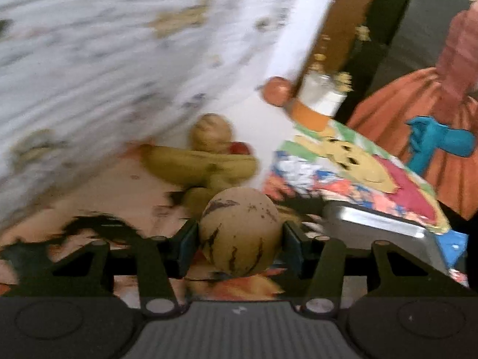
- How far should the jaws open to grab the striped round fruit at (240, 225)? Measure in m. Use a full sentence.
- Measured across, the striped round fruit at (240, 225) comes to 0.045 m.
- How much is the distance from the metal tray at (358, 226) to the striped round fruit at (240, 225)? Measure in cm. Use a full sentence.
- Measured in 3D, the distance from the metal tray at (358, 226) to the striped round fruit at (240, 225) is 24.5 cm.
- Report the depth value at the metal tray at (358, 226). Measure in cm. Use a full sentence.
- In camera coordinates, the metal tray at (358, 226) has a depth of 31.8 cm.
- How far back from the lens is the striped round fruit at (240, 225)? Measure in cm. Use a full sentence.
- The striped round fruit at (240, 225) lies at roughly 13.3 cm from the camera.
